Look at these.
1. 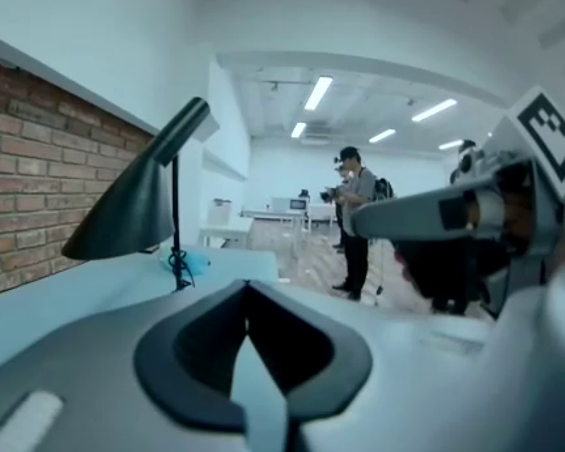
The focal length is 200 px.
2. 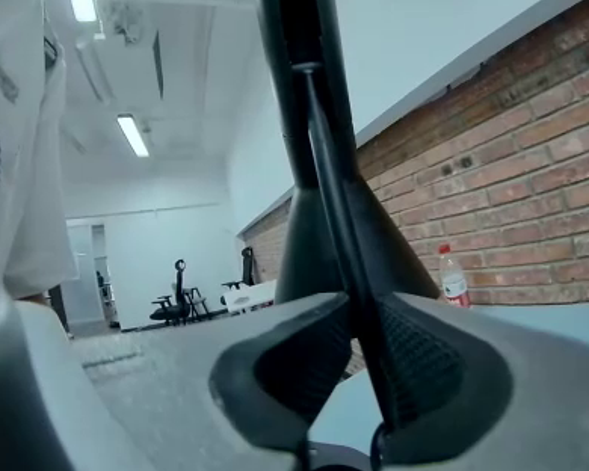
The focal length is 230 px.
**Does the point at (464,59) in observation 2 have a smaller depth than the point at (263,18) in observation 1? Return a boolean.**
true

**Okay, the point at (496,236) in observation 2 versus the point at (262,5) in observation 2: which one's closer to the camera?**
the point at (262,5) in observation 2

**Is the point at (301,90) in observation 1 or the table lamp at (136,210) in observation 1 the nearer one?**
the table lamp at (136,210) in observation 1

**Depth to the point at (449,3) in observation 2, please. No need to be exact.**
11 in

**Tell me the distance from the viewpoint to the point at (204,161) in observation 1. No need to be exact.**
77 in

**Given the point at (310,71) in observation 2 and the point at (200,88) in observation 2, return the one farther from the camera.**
the point at (200,88) in observation 2

